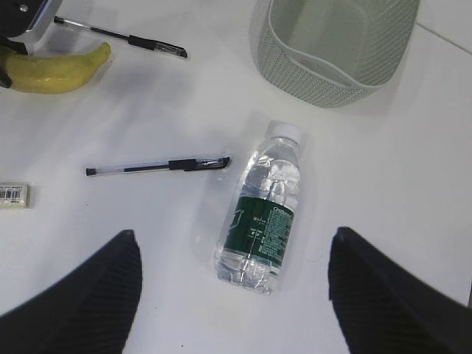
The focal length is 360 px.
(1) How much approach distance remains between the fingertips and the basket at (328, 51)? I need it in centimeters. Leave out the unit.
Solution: 39.9
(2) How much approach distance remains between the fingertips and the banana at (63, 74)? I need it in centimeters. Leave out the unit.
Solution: 27.8
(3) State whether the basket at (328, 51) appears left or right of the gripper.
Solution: right
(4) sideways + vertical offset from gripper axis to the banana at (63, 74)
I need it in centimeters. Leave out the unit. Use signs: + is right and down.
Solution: -16.7, -0.2
